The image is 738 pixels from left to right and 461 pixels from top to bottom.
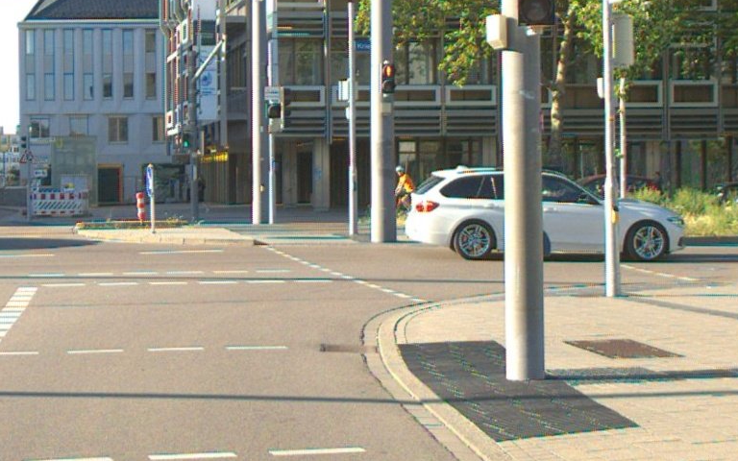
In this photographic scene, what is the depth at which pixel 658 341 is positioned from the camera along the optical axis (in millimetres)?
13937

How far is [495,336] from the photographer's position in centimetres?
1433

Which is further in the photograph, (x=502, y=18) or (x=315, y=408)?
(x=502, y=18)

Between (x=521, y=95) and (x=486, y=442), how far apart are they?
60.8m

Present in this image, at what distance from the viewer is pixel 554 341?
13966mm

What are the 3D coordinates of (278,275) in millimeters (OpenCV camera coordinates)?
(-1298, 604, 22083)

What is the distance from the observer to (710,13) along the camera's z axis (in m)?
61.4

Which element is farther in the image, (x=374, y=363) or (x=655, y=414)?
(x=374, y=363)

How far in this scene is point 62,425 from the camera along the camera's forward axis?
362 inches

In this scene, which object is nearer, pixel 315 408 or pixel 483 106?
pixel 315 408

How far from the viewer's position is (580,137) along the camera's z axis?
2883 inches

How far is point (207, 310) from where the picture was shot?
54.8 ft

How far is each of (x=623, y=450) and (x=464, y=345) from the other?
508cm

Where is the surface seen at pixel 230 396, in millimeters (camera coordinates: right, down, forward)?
(-938, 1069, 10473)

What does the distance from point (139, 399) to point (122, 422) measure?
3.07 ft

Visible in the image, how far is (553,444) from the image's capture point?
884 cm

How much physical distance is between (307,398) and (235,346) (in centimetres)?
307

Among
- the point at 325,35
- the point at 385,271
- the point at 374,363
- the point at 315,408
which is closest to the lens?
the point at 315,408

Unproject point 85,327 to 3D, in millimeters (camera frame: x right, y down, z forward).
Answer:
(-2716, 898, 14717)

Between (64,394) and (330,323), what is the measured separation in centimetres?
540

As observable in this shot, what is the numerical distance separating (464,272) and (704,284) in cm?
377

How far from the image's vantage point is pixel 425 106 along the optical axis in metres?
68.1

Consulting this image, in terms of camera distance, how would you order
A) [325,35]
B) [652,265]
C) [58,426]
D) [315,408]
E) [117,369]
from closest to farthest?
1. [58,426]
2. [315,408]
3. [117,369]
4. [652,265]
5. [325,35]
